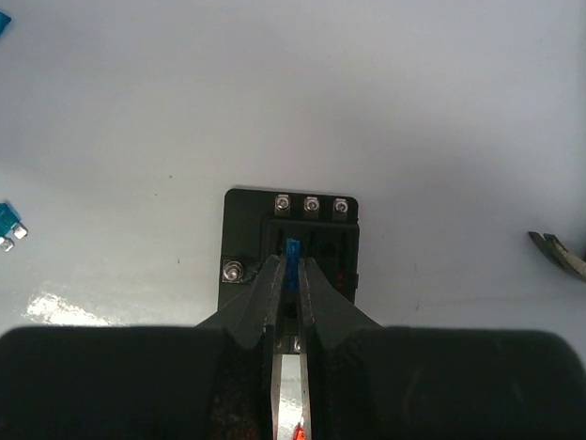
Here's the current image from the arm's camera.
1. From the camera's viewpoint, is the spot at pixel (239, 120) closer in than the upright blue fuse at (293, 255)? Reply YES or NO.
NO
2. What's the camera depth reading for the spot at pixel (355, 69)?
199 mm
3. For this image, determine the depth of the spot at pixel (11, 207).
190 mm
